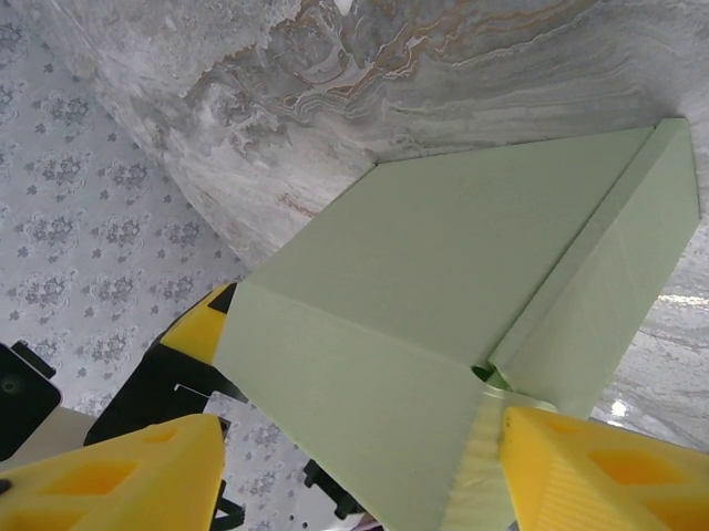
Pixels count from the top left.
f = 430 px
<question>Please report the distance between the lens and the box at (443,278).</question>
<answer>Around 12.8 centimeters</answer>
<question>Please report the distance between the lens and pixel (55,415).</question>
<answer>Around 20.0 centimeters</answer>
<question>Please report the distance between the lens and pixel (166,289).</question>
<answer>Around 67.3 centimeters</answer>
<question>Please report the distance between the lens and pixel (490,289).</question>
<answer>Around 11.4 centimeters</answer>
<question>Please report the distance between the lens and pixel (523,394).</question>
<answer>Around 9.9 centimeters</answer>
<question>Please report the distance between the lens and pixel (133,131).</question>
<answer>Around 56.3 centimeters</answer>
